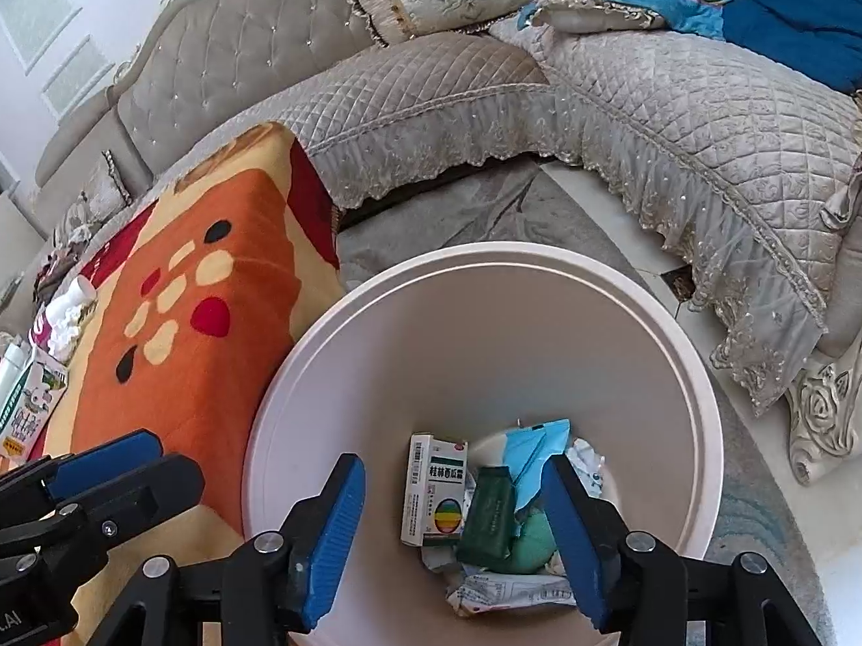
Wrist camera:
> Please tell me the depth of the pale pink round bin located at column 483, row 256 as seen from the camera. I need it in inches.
The pale pink round bin located at column 483, row 256 sits about 9.8 in away.
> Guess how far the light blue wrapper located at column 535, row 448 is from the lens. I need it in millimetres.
377 mm.
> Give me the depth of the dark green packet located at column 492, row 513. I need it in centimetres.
Estimated at 34.8 cm.
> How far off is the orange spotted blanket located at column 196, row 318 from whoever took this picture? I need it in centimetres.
I'd estimate 20.0 cm.
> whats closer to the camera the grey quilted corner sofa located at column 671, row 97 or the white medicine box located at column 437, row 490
The white medicine box is closer.
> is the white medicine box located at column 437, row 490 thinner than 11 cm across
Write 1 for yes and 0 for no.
1
